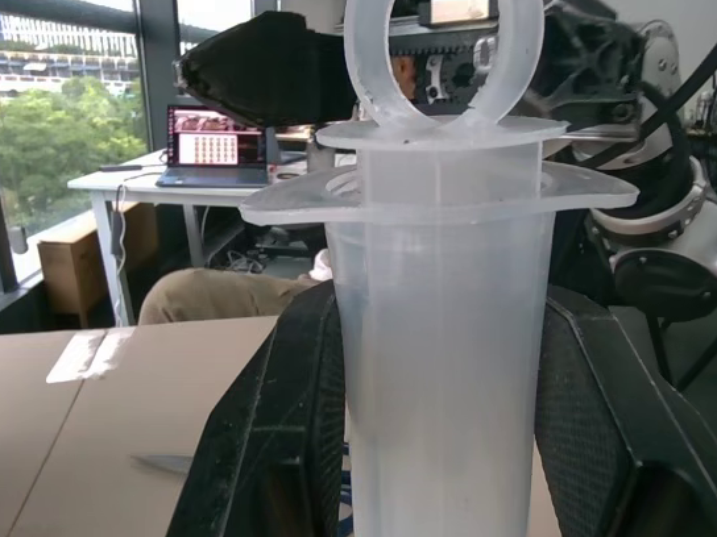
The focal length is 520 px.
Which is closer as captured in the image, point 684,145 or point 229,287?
point 684,145

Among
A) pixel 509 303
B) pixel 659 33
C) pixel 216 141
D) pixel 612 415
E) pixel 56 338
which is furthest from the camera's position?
pixel 216 141

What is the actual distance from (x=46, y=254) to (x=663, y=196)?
4.067ft

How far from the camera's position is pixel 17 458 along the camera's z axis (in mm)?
370

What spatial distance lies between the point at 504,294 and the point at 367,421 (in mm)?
33

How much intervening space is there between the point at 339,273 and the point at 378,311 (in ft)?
0.033

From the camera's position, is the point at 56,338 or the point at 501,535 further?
the point at 56,338

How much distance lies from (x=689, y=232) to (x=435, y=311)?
0.275m

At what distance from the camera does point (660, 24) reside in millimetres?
232

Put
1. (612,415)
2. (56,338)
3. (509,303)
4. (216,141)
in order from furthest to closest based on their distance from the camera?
(216,141), (56,338), (509,303), (612,415)

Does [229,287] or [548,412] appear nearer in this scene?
[548,412]

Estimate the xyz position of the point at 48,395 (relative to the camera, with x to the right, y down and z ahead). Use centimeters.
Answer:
(-25.6, 10.6, 43.6)

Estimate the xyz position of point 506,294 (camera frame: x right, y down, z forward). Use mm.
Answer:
(23, 4, 78)

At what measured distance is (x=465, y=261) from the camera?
75 mm

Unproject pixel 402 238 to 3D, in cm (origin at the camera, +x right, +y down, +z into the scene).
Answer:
(0.7, -0.4, 7.6)

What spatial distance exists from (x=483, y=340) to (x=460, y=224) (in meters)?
0.019

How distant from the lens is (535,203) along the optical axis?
0.247 ft

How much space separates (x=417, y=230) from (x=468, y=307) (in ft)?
0.047

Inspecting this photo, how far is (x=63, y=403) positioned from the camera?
429 mm

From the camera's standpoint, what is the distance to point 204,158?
1.402m

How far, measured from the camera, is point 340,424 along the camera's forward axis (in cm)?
8.5

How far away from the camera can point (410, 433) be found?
0.086 meters

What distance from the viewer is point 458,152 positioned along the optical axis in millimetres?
72
